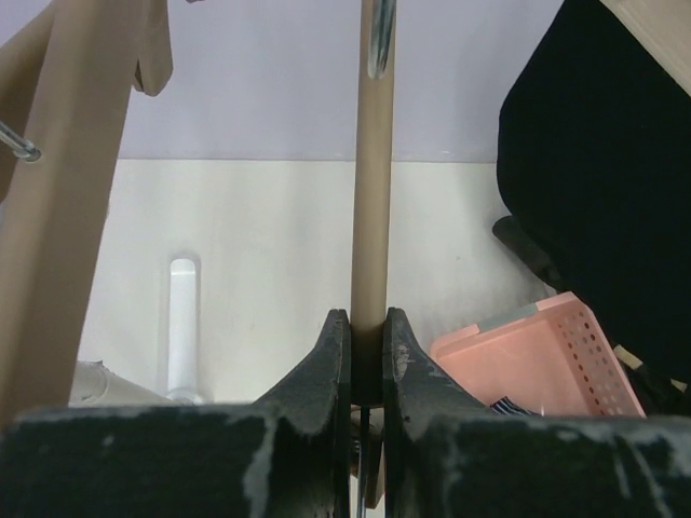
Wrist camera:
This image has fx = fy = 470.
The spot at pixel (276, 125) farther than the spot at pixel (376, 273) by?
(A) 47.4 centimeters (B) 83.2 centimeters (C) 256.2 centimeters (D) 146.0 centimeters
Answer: (A) 47.4 centimeters
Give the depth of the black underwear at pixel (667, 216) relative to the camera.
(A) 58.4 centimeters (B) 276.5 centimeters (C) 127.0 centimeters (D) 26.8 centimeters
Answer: (D) 26.8 centimeters
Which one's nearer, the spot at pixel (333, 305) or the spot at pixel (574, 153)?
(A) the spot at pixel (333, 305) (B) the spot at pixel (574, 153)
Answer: (B) the spot at pixel (574, 153)
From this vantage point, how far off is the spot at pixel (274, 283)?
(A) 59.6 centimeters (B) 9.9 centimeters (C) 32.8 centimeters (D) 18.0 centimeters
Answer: (A) 59.6 centimeters
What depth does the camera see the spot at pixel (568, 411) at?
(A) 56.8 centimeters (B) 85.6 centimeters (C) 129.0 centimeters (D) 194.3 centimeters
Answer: (A) 56.8 centimeters
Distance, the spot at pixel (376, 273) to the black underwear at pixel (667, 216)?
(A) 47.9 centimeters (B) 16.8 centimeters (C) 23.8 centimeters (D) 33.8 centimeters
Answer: (C) 23.8 centimeters
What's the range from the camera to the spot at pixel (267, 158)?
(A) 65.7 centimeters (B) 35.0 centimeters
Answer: (A) 65.7 centimeters
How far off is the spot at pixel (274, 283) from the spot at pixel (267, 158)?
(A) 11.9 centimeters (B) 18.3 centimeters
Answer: (B) 18.3 centimeters
